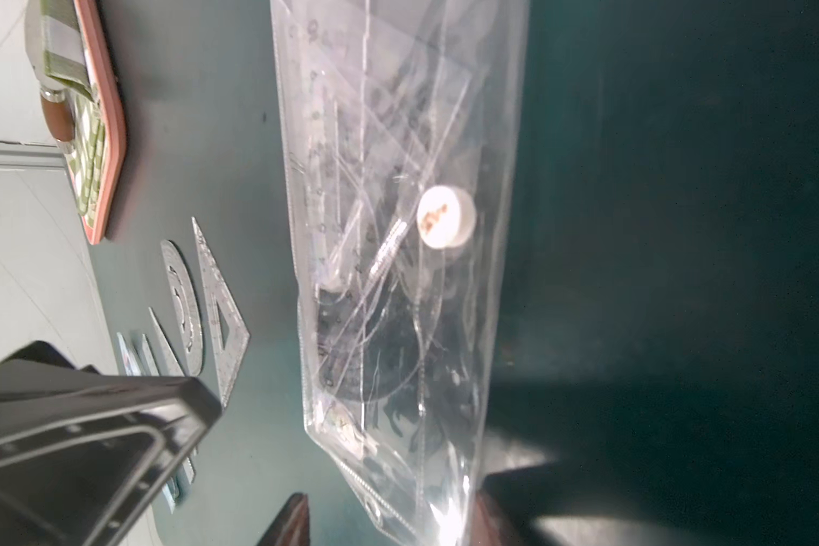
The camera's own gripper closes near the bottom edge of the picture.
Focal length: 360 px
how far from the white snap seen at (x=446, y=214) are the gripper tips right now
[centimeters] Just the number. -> 7.3
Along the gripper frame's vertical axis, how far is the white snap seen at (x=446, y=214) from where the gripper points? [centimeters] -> 6.8 up
